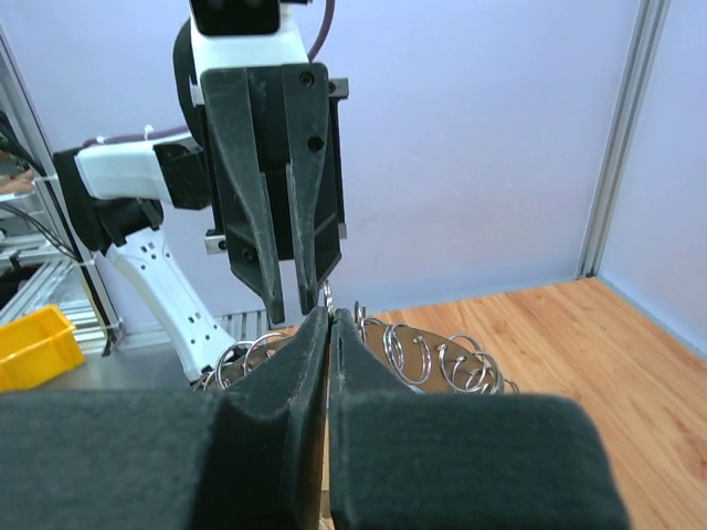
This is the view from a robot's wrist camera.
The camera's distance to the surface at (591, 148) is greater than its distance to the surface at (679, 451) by twenty-eight centimetres.
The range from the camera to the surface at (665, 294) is seventy-nine centimetres.
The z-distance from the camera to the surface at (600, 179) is eighty-eight centimetres.
